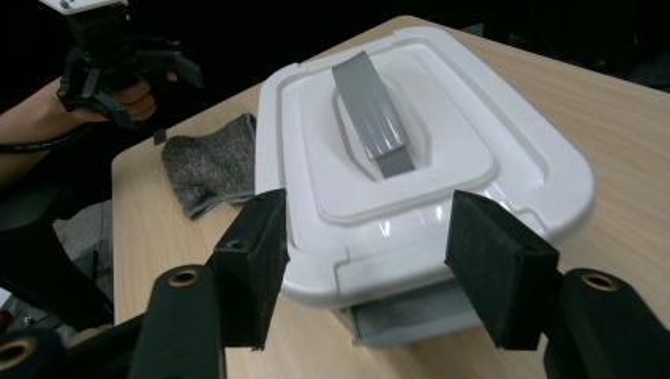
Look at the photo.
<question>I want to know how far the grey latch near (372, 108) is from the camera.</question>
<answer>20.2 cm from the camera.</answer>
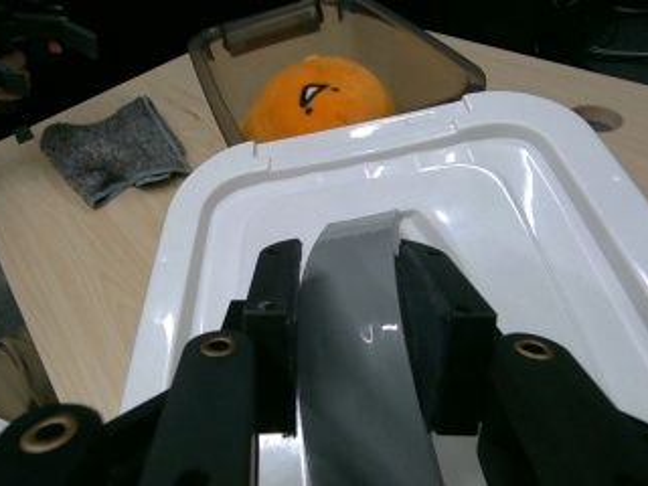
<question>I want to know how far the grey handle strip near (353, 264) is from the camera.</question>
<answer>9.1 cm from the camera.</answer>
